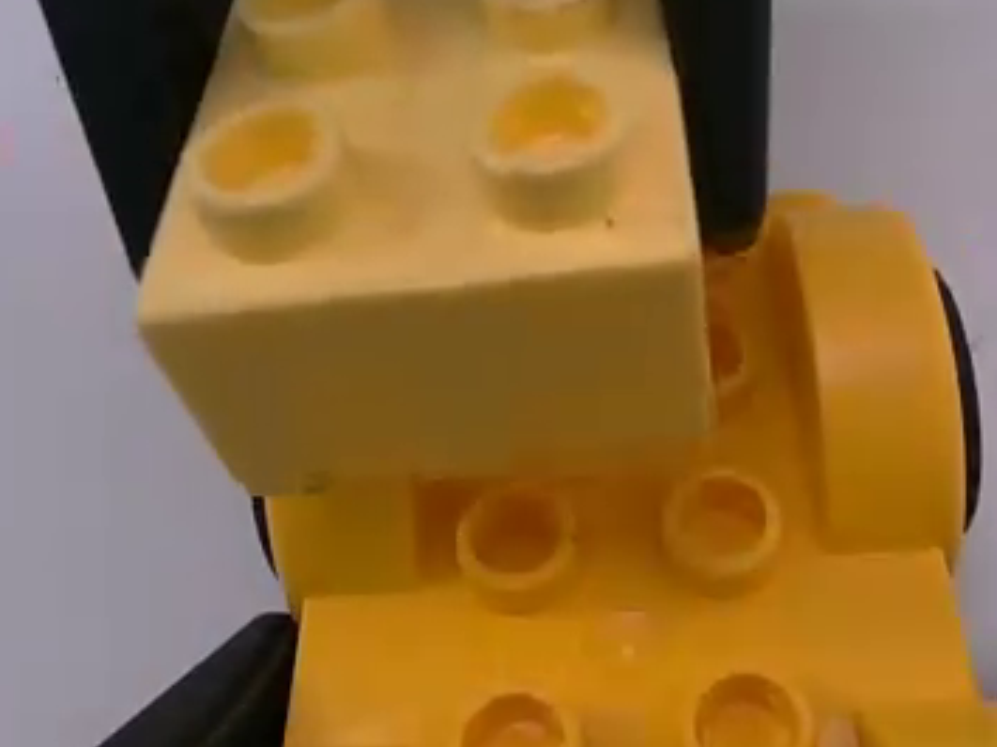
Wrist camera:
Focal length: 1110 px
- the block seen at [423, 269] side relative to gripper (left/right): left
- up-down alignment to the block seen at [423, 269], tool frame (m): 0.044 up
